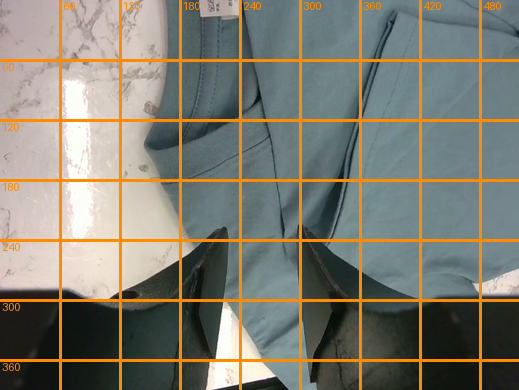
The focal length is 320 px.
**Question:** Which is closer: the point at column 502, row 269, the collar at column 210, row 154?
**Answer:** The collar at column 210, row 154.

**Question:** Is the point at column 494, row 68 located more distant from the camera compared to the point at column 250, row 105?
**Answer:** Yes.

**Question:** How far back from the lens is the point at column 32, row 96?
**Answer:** 156 mm.

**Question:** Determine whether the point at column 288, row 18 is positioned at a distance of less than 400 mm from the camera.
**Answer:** Yes.

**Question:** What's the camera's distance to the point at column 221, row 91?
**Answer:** 184 mm.

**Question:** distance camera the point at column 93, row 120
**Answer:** 168 mm.

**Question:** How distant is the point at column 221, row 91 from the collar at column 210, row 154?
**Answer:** 37 mm.

